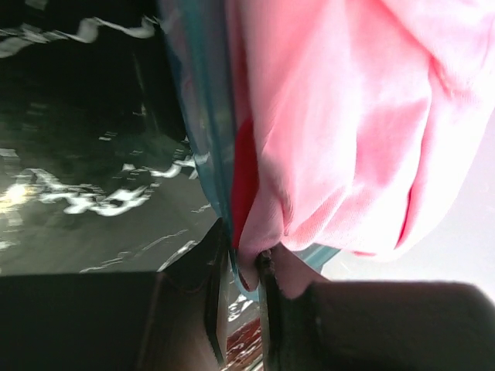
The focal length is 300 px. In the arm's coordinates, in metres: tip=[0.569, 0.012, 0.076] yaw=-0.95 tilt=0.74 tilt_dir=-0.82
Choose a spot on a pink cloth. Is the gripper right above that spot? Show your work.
Pink cloth: pixel (365, 97)
Where the gripper would land: (177, 166)
Error right in the picture ≈ 0.086 m
Error up in the picture ≈ 0.041 m
Picture right, in the arm's axes = (cos(yaw), sin(yaw)) = (cos(-0.95), sin(-0.95)) = (0.582, -0.813)
Picture up, in the arm's axes = (-sin(yaw), cos(yaw)) = (0.813, 0.582)
Move = error right * picture right + error up * picture up = 0.086 * (0.582, -0.813) + 0.041 * (0.813, 0.582) = (0.083, -0.046) m
New position = tip + move = (0.569, 0.012) + (0.083, -0.046) = (0.652, -0.034) m
Distance to move = sqrt(0.083^2 + (-0.046)^2) = 0.095 m
Lined up (within 0.02 m)? 0.095 >= 0.02, so no
